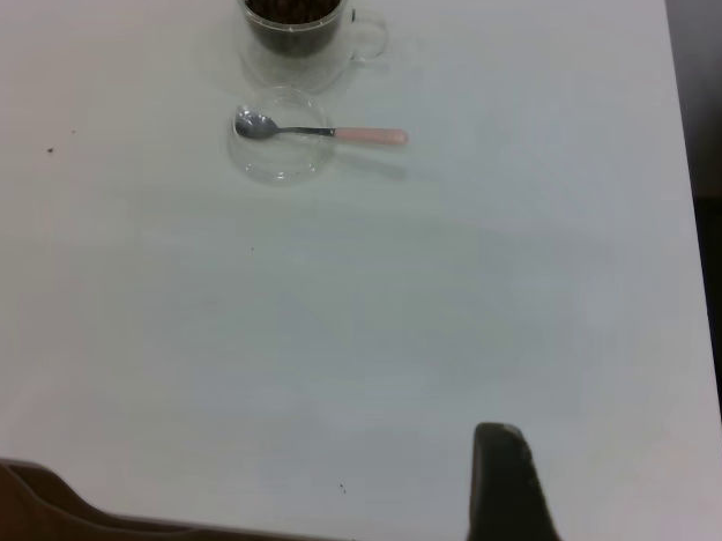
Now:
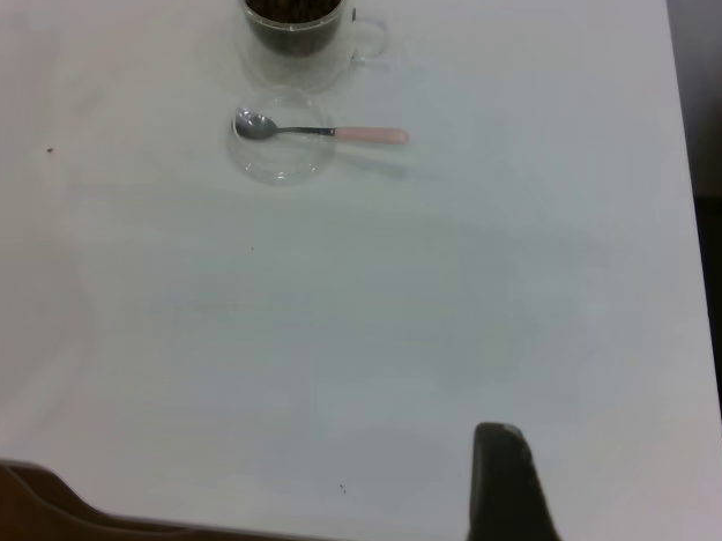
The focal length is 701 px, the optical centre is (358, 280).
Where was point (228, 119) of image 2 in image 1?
[228, 120]
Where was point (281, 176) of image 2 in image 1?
[281, 176]
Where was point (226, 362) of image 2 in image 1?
[226, 362]
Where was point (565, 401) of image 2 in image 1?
[564, 401]
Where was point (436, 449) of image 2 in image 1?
[435, 448]
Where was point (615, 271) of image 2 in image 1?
[614, 271]
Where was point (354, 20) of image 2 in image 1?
[353, 20]
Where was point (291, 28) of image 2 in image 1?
[291, 29]
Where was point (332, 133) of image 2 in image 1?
[331, 133]
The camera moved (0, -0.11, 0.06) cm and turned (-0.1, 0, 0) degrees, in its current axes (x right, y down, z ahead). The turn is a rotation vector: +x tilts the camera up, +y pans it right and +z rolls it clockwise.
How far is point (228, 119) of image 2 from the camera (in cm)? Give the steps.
In image 1: (228, 120)
Lens distortion: small
Without the rotation = (228, 120) rotated by (0.1, 0, 0) degrees = (228, 119)
Parallax in x = 228 - 228 = 0 px, too small to triangulate
Estimated depth ≈ 58.5 cm
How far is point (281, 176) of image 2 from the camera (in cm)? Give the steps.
In image 1: (281, 176)
Lens distortion: small
Without the rotation = (281, 176) rotated by (0.1, 0, 0) degrees = (281, 175)
Parallax in y = 175 - 176 = -1 px, too small to triangulate
Estimated depth ≈ 56.3 cm
